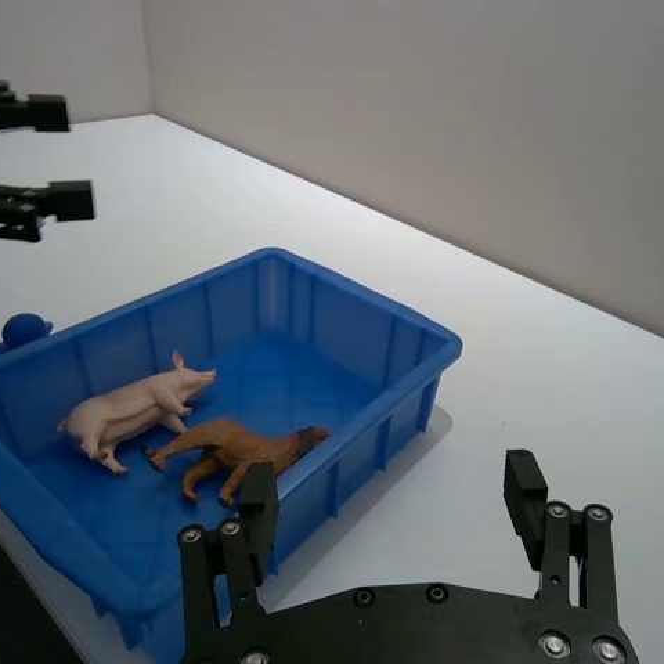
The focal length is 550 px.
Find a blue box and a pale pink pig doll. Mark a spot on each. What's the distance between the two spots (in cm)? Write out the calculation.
Blue box: at (309, 349), depth: about 43.4 cm
Pale pink pig doll: at (111, 418), depth: about 31.9 cm
Difference in the image plane: about 10.9 cm
Depth difference = 43.4 - 31.9 = 11.5 cm
Total distance = sqrt(difference in the image plane^2 + depth difference^2) = sqrt(10.9^2 + 11.5^2) = 15.8 cm
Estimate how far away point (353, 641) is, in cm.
10.3
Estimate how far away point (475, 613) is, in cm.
10.7
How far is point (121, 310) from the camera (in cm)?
33.6
